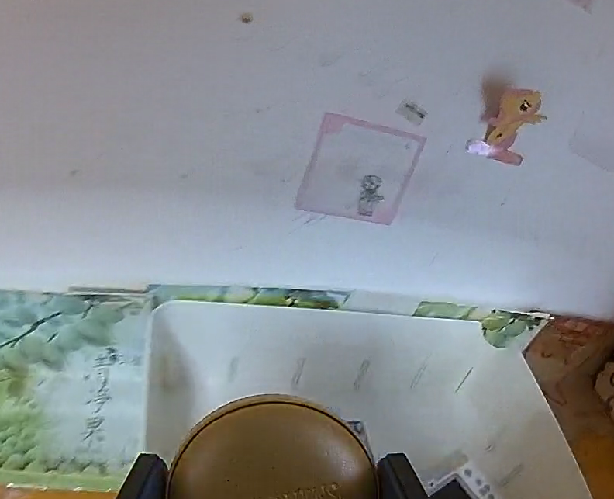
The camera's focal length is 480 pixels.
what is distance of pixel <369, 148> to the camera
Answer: 30.2 cm
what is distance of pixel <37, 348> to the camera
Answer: 33.4 cm
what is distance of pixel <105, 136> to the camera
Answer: 26.1 cm
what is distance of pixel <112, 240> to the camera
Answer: 30.1 cm
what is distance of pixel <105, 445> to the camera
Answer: 31.3 cm
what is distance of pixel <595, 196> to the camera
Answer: 35.7 cm
